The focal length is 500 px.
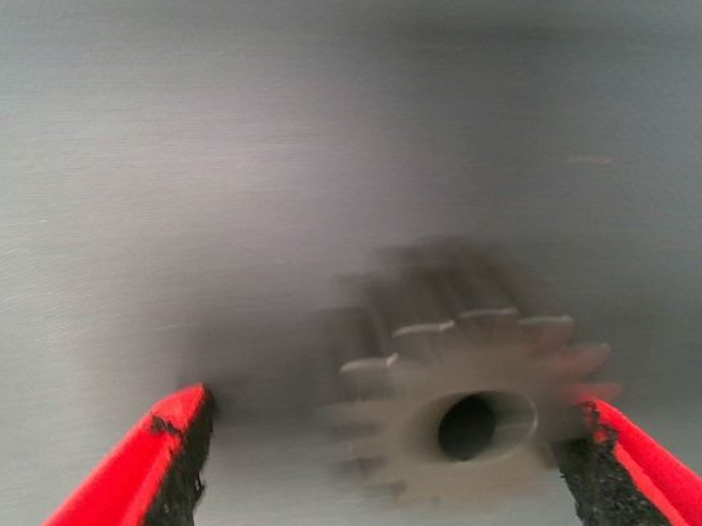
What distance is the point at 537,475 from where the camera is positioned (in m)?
0.084

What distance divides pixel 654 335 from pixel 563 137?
50 mm

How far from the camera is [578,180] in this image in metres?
0.085

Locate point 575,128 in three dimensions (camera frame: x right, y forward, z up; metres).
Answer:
(0.036, 0.081, 0.022)

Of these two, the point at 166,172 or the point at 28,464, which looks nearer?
the point at 166,172

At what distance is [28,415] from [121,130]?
6.1cm

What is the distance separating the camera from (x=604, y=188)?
8.6 cm

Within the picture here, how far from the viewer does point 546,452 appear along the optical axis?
0.082 metres

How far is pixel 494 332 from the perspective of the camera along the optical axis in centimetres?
7.2

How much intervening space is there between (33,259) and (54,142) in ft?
0.067

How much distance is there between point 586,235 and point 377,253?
0.038 meters

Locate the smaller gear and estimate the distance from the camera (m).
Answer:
[468, 400], 0.079 m

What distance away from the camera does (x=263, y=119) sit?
0.074m

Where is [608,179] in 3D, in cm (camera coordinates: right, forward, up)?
(4.4, 8.6, 1.4)

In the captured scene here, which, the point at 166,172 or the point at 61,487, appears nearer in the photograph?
the point at 166,172

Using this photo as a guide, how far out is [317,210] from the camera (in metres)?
0.081

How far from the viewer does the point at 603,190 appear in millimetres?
87
